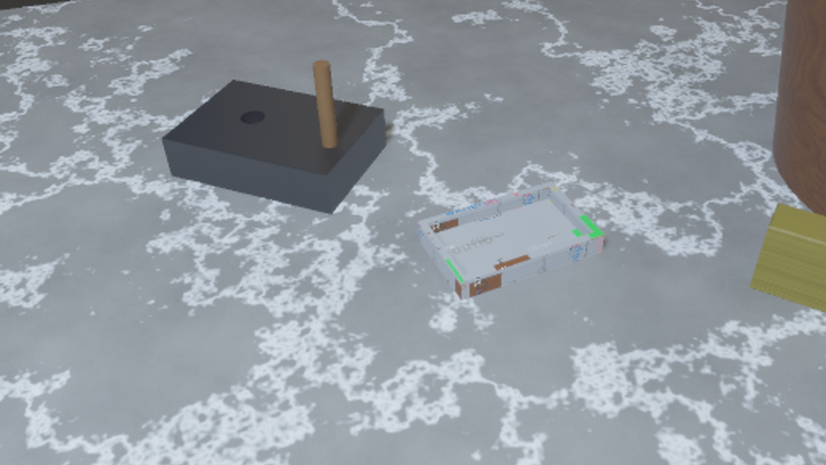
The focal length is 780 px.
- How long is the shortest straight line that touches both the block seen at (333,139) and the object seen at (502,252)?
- roughly 0.05 meters
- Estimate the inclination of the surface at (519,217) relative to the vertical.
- roughly 89°
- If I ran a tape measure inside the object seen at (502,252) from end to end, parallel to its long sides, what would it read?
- roughly 0.08 meters
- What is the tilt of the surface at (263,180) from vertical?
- roughly 0°
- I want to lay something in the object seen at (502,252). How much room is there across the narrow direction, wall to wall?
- roughly 0.04 meters
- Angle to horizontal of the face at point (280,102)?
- roughly 0°
